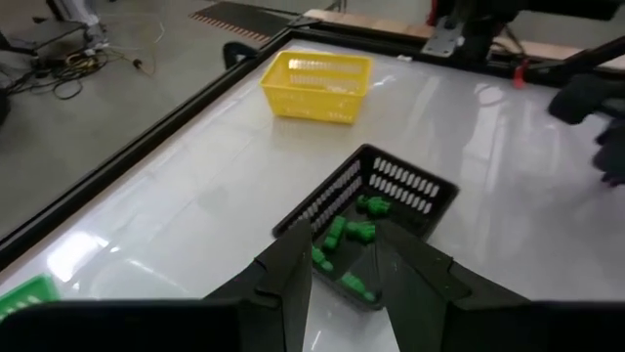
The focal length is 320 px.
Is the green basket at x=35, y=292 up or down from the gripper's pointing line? down
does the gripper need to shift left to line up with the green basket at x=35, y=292 yes
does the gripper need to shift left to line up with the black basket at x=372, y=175 no
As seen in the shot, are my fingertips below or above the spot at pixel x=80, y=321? above
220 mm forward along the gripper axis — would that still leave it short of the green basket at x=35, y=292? no
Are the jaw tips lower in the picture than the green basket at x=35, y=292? no
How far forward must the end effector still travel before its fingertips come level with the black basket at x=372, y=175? 0.247 m
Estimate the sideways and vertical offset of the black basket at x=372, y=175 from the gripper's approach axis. right by 0.055 m / down by 0.065 m
